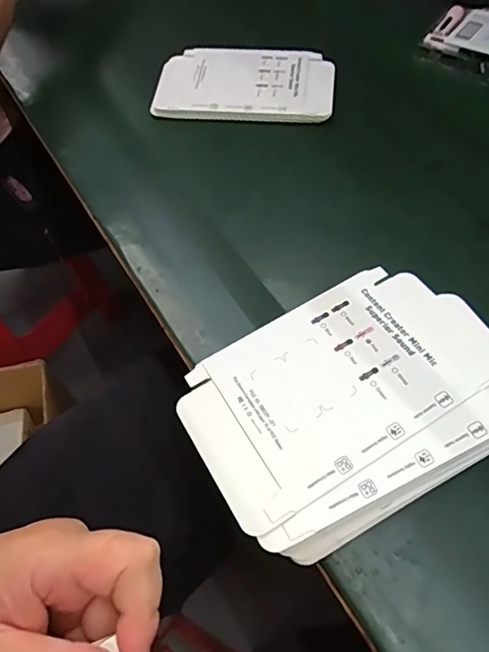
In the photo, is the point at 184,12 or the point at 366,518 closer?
the point at 366,518

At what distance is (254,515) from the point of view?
0.278 meters

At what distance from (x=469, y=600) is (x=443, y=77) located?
0.546 m

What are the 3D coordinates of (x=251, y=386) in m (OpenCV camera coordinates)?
(0.005, 0.040, 0.323)

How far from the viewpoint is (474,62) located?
1.911 feet

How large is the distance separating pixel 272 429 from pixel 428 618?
0.153 m

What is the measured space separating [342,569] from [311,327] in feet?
0.531

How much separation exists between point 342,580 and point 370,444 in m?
0.100

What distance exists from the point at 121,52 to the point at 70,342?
697 mm

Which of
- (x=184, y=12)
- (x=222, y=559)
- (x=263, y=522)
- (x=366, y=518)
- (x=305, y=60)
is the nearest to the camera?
(x=263, y=522)

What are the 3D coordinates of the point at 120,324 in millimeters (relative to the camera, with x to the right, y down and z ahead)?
(-315, -3, 1251)

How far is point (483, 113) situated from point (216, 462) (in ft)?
1.614

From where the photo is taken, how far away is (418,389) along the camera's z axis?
310 mm

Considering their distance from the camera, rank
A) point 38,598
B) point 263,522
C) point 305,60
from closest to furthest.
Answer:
point 38,598, point 263,522, point 305,60

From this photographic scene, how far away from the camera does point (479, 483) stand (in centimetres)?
34.5

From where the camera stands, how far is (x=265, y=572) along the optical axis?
3.012ft

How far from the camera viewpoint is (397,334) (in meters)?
0.332

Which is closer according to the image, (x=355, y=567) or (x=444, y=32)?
(x=355, y=567)

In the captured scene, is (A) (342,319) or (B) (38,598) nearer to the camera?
(B) (38,598)

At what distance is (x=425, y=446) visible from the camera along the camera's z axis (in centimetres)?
29.1

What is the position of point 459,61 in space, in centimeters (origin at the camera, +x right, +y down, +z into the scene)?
(25.8, -31.7, 58.9)

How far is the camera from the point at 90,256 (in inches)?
43.44

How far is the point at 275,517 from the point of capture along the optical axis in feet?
0.910
